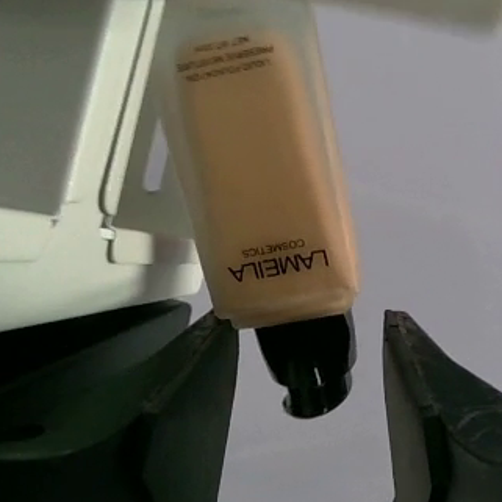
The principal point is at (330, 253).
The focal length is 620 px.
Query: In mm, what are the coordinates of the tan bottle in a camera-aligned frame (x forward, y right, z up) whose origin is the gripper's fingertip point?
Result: (-34, -8, 32)
